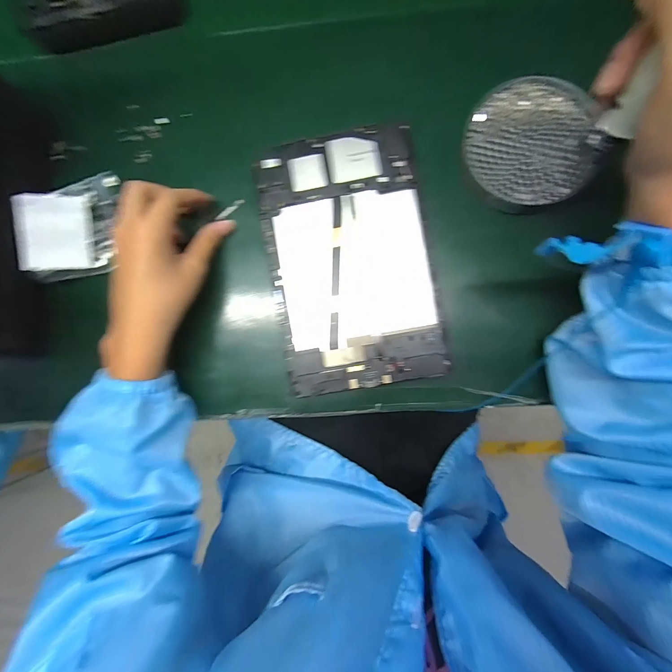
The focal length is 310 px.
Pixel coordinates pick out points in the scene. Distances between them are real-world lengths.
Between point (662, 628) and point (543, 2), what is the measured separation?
0.582 metres

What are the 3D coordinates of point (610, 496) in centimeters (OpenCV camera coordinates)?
(20.9, 12.3, 23.4)

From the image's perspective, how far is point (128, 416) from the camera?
249 mm

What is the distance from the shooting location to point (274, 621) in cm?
21.6

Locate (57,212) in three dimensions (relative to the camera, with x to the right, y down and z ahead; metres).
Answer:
(-0.272, -0.121, 0.299)

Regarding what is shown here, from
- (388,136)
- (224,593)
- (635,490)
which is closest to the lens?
(635,490)

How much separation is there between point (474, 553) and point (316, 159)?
0.379 metres

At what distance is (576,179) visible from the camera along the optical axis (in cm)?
27.3

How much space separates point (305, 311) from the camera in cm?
29.5

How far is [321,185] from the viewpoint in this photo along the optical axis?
0.291 meters

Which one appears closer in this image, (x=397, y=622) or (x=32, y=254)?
(x=397, y=622)

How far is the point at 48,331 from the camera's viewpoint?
0.343 m

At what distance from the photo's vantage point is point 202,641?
0.216 metres

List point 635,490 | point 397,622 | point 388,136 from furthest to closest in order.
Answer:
point 388,136 > point 635,490 > point 397,622

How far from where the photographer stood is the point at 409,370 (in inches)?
11.16

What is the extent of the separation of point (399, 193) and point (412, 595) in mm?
327

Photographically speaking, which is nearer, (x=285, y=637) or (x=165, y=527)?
(x=285, y=637)

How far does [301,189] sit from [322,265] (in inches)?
2.96

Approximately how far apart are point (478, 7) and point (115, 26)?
416 millimetres

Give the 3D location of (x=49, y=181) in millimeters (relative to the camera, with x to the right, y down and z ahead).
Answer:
(-314, -169, 335)

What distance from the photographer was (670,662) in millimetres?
179

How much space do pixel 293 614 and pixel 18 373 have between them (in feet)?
1.261
